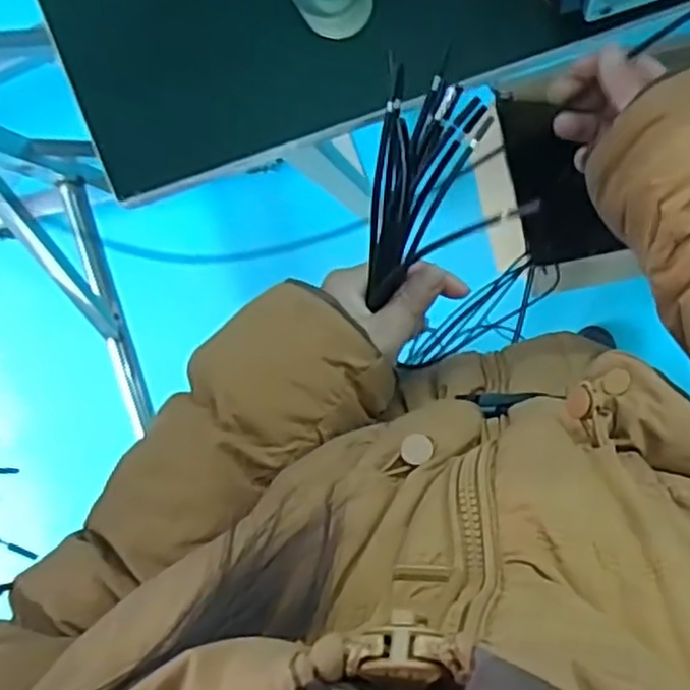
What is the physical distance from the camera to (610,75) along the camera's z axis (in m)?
0.43

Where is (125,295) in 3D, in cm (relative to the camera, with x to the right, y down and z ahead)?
(-33.8, -7.2, 129.6)

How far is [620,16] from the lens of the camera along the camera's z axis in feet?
1.72

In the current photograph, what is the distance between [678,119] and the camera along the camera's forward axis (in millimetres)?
383

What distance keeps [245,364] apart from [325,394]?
44mm

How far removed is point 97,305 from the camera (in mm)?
1250

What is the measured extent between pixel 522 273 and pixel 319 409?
27.26 inches

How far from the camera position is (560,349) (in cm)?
47.9

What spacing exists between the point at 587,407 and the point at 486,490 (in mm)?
69

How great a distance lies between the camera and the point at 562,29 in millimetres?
545

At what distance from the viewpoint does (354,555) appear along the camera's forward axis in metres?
0.24

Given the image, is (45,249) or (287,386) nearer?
(287,386)

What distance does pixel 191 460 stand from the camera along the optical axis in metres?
0.38

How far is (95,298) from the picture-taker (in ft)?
4.14

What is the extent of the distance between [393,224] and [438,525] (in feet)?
0.65

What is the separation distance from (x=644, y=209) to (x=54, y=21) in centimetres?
48.6

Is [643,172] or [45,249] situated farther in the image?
[45,249]

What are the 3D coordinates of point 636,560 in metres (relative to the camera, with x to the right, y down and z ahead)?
(0.091, 0.068, 0.206)

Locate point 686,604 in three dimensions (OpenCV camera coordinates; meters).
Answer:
(0.101, 0.077, 0.191)

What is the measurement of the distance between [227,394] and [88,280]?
3.077 ft
